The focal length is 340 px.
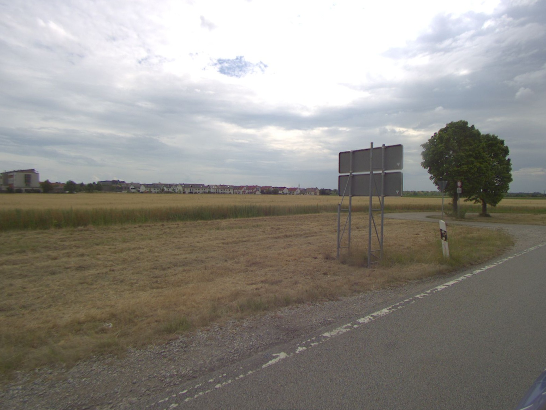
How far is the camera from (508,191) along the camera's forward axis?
3187cm

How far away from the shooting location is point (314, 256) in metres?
9.27

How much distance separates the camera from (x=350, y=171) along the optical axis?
946 cm

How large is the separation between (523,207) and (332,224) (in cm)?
4026

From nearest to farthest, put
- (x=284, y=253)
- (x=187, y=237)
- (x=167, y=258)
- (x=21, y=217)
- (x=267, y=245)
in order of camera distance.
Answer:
(x=167, y=258), (x=284, y=253), (x=267, y=245), (x=187, y=237), (x=21, y=217)

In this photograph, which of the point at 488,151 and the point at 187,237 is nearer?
the point at 187,237

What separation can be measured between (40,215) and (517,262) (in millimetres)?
18657

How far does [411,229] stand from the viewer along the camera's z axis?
17.0m

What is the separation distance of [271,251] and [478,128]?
89.2 feet

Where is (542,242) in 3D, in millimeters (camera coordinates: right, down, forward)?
(9563, 1266, 11739)

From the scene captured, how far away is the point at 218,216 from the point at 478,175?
2363 centimetres

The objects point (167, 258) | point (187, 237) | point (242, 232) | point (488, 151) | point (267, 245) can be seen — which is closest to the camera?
point (167, 258)

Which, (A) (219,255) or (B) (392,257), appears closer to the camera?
(B) (392,257)

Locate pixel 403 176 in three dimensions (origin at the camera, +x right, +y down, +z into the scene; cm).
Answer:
(317, -67, 812)

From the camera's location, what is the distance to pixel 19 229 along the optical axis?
14.9m

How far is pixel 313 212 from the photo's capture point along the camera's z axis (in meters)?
30.0

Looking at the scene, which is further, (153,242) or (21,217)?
(21,217)

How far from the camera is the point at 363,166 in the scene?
9.14 metres

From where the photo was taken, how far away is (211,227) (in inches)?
644

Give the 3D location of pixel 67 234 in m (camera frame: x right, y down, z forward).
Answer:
(-7.91, 1.09, 13.34)

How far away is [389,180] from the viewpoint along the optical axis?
8.47 metres

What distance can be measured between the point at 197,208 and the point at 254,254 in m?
13.3

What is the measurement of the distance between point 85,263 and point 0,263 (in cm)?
203
